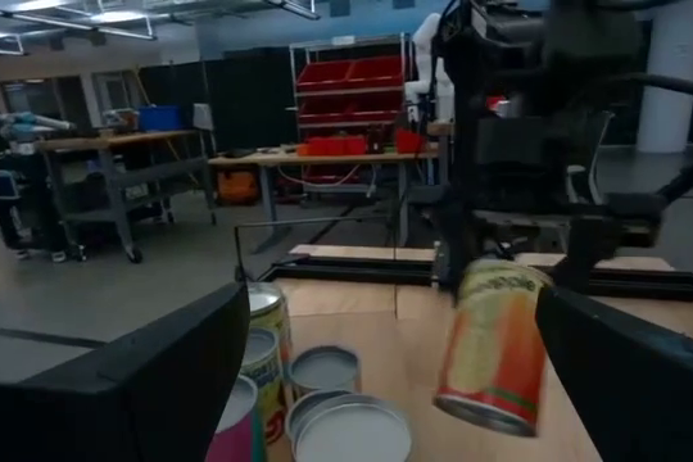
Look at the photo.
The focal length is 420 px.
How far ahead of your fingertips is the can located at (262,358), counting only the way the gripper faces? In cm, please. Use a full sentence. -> Counting only the direction the gripper points, the can located at (262,358) is ahead of the jaw tips by 18.4 cm.
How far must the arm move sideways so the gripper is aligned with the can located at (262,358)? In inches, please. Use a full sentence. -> Measured sideways from the fingers, the position of the can located at (262,358) is 3.7 in left.
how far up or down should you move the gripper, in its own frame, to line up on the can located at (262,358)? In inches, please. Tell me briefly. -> Move the gripper 6.0 in down.
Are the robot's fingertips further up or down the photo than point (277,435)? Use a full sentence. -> The robot's fingertips are further up in the photo.
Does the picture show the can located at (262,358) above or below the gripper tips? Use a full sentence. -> In the picture, the can located at (262,358) is below the gripper tips.
